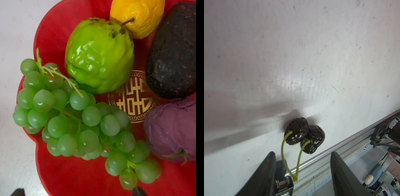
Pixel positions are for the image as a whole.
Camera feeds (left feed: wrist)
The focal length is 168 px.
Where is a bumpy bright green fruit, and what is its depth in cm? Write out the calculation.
Location: (98, 56)
Opposite edges: (65, 48), (133, 63)
Size in pixels = sqrt((133 - 65)**2 + (63 - 48)**2) = 70 px
Physical size ~ 6.7 cm
Depth = focal length * physical size / size in pixels = 168 * 6.7 / 70 = 16.1 cm
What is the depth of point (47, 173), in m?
0.173
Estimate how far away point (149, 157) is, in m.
0.176
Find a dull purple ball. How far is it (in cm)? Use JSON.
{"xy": [182, 131], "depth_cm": 13.5}
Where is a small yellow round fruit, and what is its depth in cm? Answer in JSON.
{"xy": [138, 6], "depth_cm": 15.1}
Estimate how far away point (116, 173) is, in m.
0.169
